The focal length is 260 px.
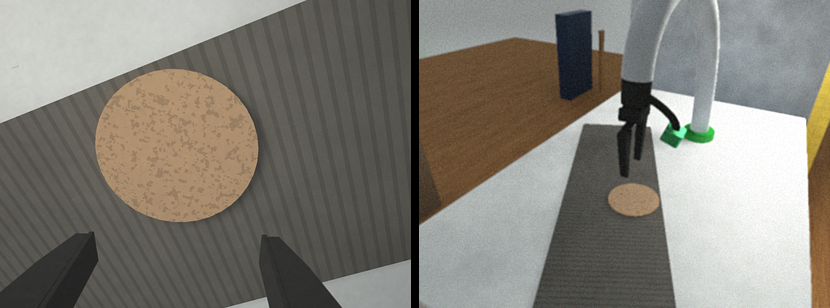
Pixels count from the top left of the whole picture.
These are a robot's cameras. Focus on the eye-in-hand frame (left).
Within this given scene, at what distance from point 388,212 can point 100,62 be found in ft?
0.715

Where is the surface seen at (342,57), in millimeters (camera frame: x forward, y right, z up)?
(151, 79, 56)

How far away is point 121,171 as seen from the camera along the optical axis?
0.174 m

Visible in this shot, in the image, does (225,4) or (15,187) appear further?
(15,187)

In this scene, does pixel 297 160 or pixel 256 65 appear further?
pixel 297 160

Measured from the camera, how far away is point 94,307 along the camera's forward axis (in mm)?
224

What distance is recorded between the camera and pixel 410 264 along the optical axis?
208mm

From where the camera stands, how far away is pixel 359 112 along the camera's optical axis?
0.162 meters

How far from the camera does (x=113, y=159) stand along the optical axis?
0.560 ft

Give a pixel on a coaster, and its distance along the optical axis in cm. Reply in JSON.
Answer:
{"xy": [177, 145], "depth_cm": 16.7}

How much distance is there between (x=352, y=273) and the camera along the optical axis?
0.209 m

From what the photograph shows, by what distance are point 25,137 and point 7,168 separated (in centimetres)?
2.9

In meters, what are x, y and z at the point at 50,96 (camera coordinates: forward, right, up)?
(0.163, -0.096, 0.035)

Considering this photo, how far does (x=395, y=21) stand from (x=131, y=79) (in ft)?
0.498

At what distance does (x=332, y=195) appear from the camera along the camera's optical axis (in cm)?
18.3

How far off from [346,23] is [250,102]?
0.219ft

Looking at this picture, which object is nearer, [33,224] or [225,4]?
[225,4]

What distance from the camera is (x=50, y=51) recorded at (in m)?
0.153
